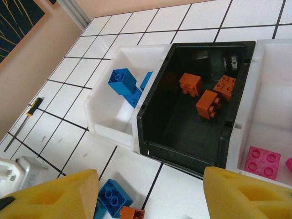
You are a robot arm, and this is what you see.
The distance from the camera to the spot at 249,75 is 20.8 centimeters.
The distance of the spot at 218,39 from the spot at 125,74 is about 20.5 centimeters.
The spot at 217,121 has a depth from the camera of 27.7 centimeters.
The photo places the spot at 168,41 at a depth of 42.8 centimeters.
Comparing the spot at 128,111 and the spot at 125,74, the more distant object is the spot at 128,111.
